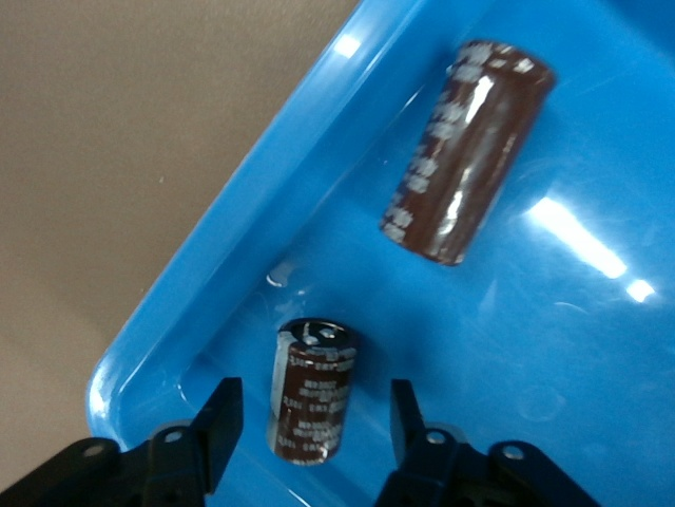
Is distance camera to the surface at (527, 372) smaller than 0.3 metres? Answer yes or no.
Yes.
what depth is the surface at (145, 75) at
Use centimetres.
That's 15.6 centimetres.
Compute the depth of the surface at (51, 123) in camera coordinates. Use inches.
The camera is 6.6 inches from the surface at (51, 123).
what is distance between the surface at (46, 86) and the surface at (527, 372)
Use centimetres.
Approximately 22.0 centimetres.
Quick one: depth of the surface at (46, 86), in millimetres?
Approximately 164 millimetres.
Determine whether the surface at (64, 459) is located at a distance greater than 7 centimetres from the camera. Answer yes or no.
Yes.
